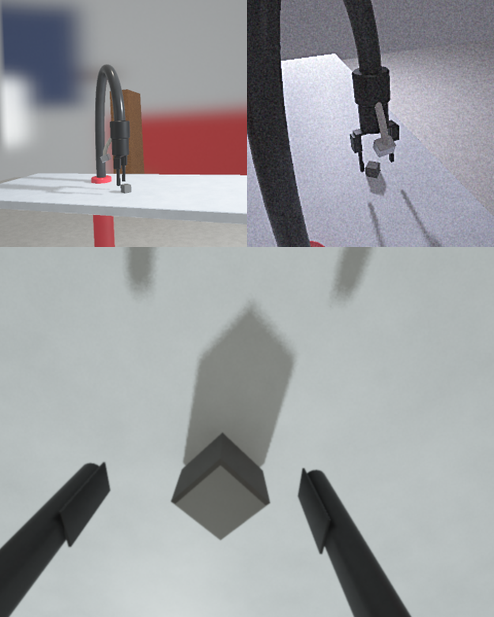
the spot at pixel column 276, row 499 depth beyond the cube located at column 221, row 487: 38 mm
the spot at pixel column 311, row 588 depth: 162 mm
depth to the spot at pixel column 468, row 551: 157 mm
